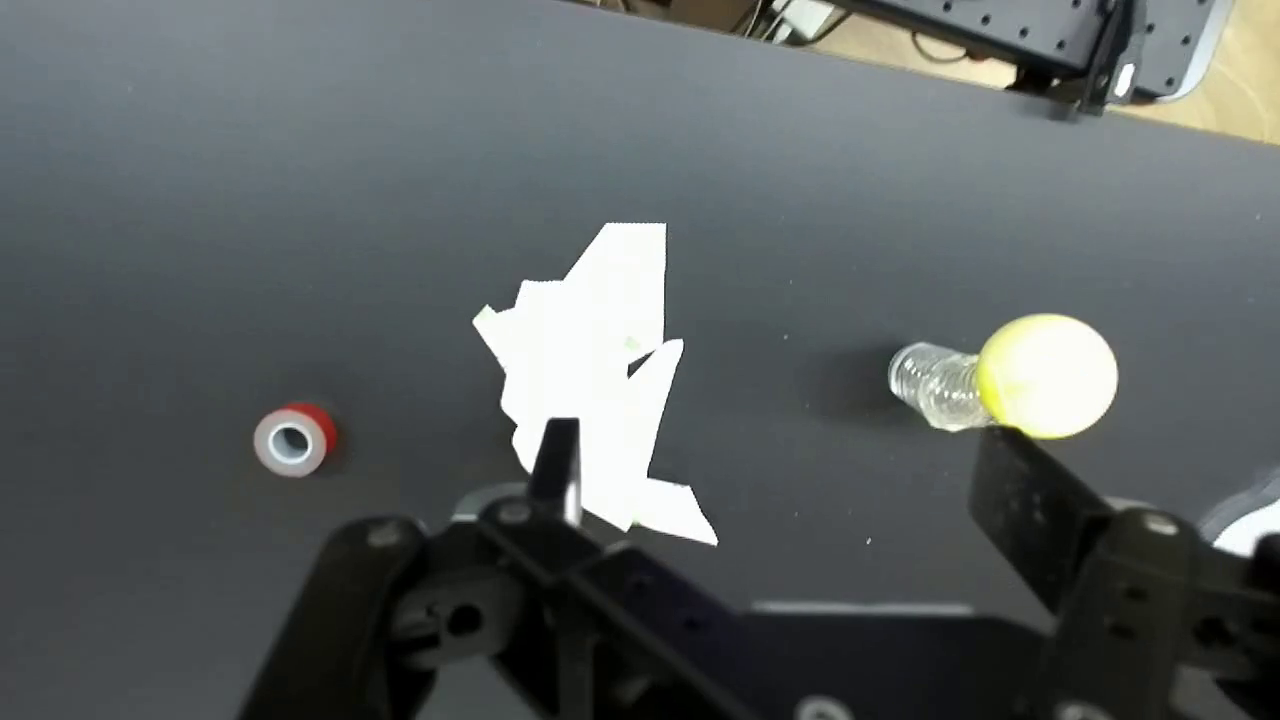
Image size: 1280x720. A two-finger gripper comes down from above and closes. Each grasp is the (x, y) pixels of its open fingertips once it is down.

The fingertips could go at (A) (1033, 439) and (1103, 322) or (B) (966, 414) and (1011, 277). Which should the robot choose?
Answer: A

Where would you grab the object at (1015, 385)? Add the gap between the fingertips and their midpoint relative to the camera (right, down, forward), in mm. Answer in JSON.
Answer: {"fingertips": [[1009, 430], [1072, 300]], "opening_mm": 85, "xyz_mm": [236, 2, 438]}

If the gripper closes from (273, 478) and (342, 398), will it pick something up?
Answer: Yes

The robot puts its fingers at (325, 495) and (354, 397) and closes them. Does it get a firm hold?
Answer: No

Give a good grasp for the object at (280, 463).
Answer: [[266, 399], [335, 468]]

